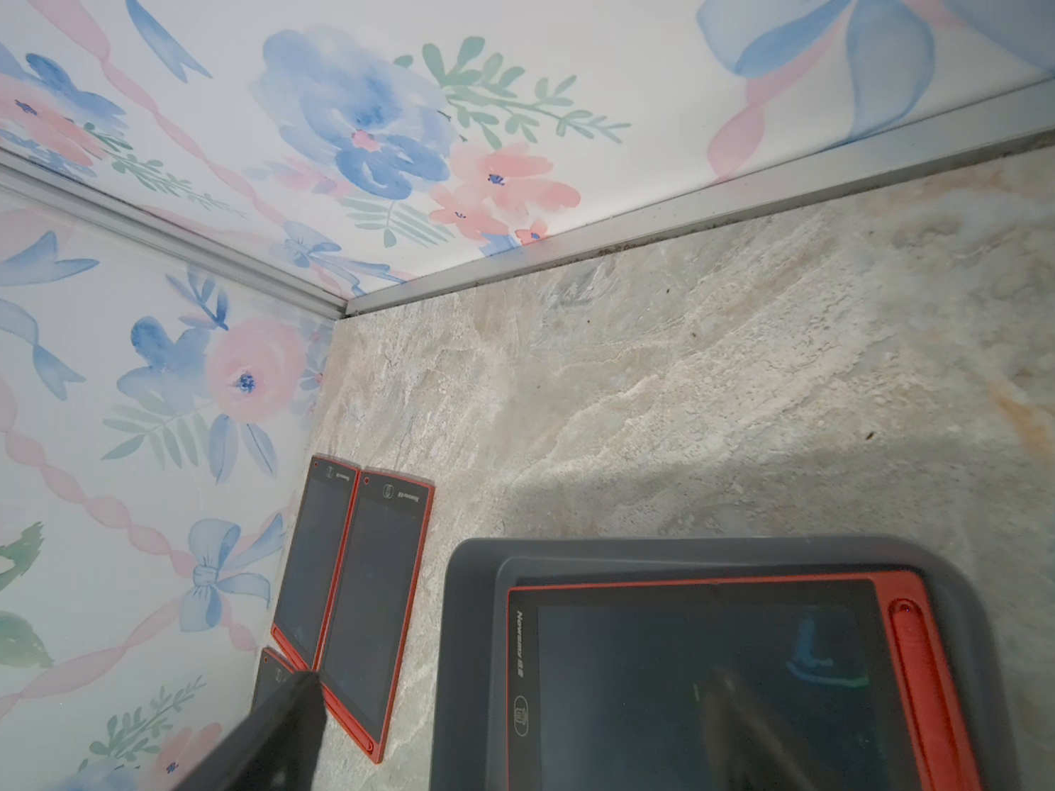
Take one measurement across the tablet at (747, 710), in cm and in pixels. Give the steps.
Real size ~ 22.6 cm
Edges: (505, 710), (958, 710)
Size in the image = 958 - 505 = 453 px
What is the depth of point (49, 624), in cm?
54.7
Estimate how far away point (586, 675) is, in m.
0.271
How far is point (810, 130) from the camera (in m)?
0.253
